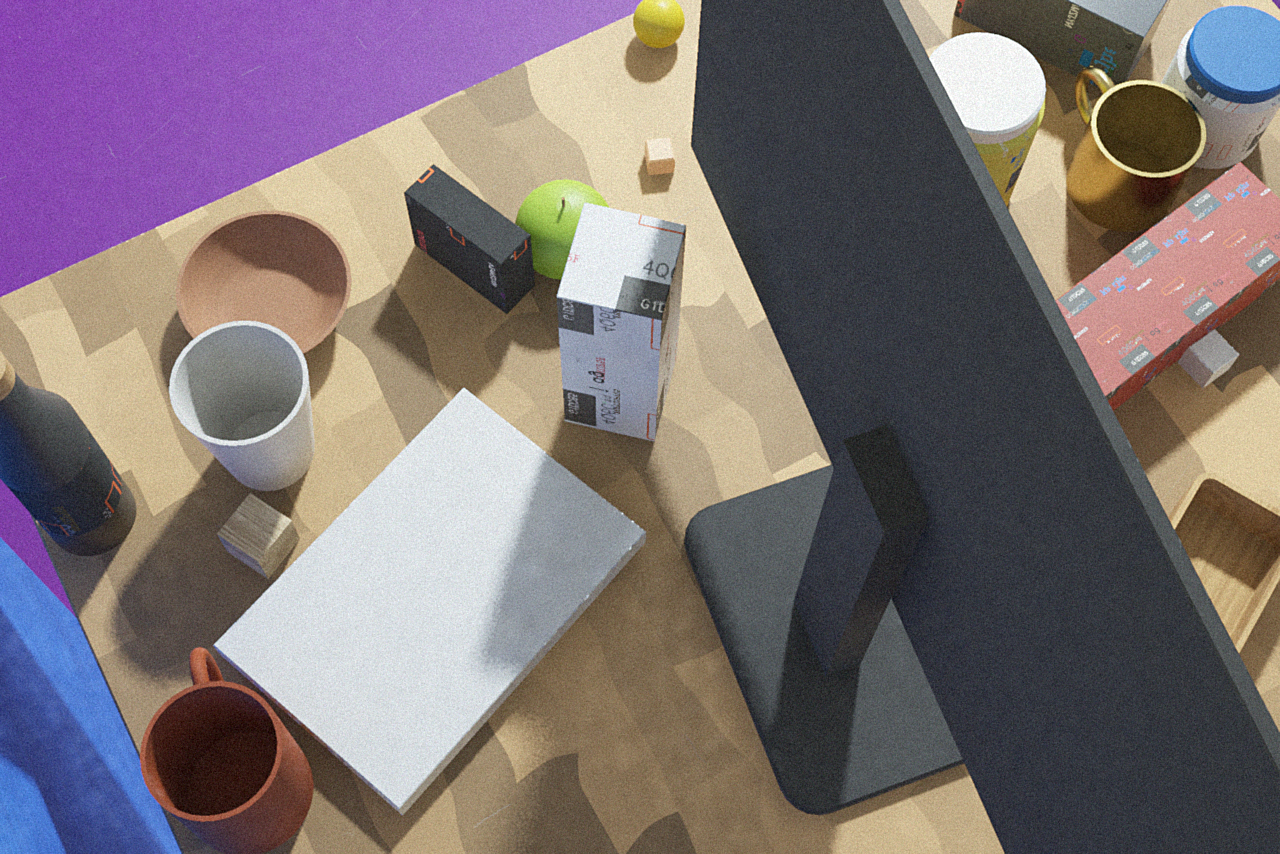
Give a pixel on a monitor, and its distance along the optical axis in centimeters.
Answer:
[947,481], 85.0 centimeters

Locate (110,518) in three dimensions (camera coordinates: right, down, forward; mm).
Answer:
(-348, 60, 1144)

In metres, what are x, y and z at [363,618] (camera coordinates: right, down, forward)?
(-0.180, 0.125, 1.136)

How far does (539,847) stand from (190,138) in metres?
1.349

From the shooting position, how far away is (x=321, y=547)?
1155 mm

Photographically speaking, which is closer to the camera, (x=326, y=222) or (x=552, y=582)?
(x=552, y=582)

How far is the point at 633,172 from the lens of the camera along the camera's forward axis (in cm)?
130.0

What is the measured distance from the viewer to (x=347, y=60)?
2.235m

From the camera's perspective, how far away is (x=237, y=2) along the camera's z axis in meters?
2.269

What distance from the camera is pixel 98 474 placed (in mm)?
1102

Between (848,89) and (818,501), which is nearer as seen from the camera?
(848,89)

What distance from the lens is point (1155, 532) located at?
0.638 m

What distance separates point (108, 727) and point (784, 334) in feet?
2.915

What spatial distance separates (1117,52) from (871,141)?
1.873 feet

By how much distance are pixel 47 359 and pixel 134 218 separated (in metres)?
0.951

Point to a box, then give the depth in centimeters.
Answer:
(431, 598), 114.2 centimeters

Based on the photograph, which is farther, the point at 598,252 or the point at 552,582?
the point at 552,582

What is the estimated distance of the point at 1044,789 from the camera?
858 millimetres

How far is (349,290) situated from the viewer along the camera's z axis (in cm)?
121.9
